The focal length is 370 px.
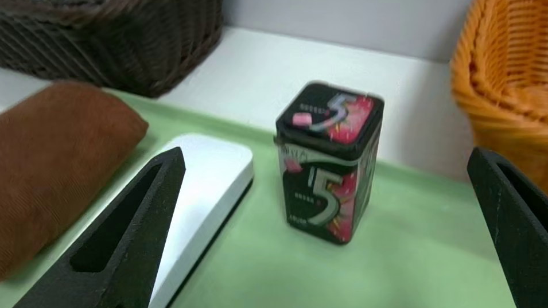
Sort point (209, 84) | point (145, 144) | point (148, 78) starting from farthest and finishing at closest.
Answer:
point (209, 84) > point (148, 78) > point (145, 144)

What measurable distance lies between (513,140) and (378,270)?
93mm

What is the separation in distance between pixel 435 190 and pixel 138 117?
0.202 m

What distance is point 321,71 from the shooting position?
36.4cm

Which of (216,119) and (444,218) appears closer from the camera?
(444,218)

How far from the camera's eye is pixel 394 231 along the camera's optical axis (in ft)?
0.708

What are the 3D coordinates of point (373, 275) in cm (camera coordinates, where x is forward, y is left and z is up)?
(19.6, -5.4, -6.6)

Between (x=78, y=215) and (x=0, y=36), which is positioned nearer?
(x=78, y=215)

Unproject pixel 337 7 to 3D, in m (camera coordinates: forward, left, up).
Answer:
(0.372, -0.062, 0.143)

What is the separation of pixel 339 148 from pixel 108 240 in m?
0.098

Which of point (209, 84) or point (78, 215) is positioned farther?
point (209, 84)

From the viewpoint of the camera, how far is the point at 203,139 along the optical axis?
0.251 meters

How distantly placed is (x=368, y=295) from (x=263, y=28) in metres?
0.330

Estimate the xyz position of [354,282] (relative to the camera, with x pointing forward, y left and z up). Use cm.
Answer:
(19.4, -4.3, -6.9)

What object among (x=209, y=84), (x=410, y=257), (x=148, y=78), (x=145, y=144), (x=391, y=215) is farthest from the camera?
(x=209, y=84)

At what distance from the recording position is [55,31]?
27.8 centimetres

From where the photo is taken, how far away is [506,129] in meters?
0.156

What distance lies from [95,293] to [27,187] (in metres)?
0.160

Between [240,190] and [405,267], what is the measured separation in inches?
4.18

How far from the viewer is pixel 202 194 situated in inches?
8.29

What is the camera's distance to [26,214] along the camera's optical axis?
19.8 cm

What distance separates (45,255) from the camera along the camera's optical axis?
22.4 cm

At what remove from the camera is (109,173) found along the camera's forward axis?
245 millimetres
